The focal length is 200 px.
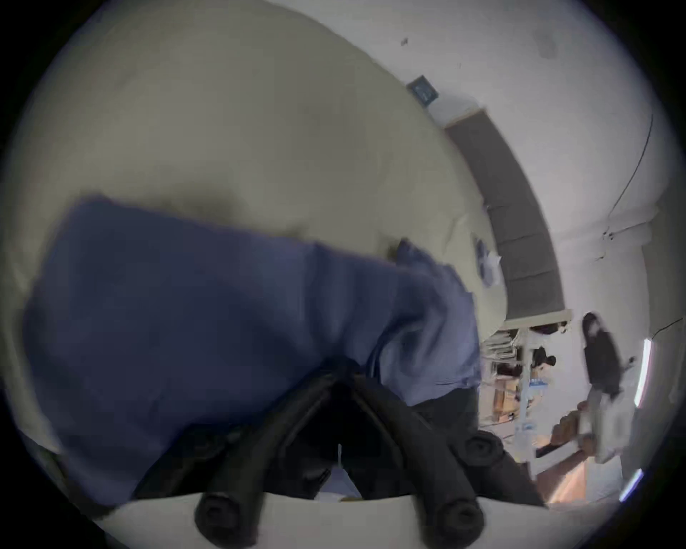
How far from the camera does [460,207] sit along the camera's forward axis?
1.387 ft

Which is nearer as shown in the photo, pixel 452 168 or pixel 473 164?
pixel 452 168

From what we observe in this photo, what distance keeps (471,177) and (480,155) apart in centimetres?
21.3

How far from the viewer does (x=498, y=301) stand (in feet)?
1.85

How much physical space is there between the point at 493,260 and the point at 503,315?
0.693 feet

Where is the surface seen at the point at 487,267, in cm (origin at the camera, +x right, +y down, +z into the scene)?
(45.2, -2.5, 53.3)

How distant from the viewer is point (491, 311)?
48.4 centimetres

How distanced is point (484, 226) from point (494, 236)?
181mm

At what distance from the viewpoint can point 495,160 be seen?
0.69 metres

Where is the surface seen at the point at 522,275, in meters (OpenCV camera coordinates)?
(0.725, -0.001, 0.611)

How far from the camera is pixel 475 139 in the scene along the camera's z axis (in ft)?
2.52

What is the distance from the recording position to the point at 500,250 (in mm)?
686

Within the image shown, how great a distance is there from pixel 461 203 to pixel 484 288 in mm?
236

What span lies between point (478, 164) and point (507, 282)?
58.4 centimetres

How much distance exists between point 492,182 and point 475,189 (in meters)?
0.15

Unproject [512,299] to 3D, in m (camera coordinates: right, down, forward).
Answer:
(0.683, 0.098, 0.634)

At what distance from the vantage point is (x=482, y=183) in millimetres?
746

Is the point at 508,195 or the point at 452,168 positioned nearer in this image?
the point at 452,168

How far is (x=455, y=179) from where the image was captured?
18.56 inches

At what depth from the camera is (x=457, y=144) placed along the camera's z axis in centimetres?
84.2
